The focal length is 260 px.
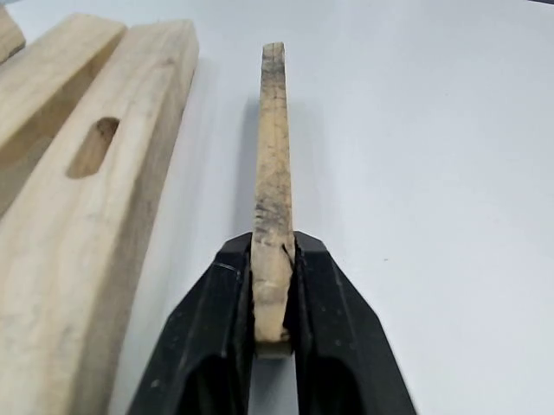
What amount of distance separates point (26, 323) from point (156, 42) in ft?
0.507

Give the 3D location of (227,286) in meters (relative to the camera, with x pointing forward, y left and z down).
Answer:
(0.062, 0.012, 0.015)

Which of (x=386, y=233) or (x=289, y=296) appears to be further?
(x=386, y=233)

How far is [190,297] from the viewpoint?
0.061 meters

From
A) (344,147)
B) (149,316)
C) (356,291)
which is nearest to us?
(356,291)

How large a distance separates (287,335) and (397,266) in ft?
0.191

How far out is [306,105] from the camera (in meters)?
0.155

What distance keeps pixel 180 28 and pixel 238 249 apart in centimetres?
16.0

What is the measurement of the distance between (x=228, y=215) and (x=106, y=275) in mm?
52

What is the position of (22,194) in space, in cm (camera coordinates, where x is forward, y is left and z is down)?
(8.6, 8.4, -0.9)

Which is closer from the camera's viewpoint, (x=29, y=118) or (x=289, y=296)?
(x=289, y=296)

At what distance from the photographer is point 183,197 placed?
12.0cm

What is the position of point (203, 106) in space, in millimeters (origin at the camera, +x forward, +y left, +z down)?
(156, 43, -69)

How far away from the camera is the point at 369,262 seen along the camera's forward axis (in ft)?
0.337

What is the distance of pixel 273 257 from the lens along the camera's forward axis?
75mm

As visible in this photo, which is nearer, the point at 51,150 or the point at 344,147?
the point at 51,150

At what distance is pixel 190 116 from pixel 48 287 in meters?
0.114

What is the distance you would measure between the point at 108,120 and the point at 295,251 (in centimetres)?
9.9

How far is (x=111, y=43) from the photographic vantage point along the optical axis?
14.9 cm

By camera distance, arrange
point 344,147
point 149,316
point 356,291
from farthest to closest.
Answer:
point 344,147, point 149,316, point 356,291

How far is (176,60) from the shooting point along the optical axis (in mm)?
139

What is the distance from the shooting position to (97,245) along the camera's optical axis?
2.99 inches

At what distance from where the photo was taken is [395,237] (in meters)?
0.109
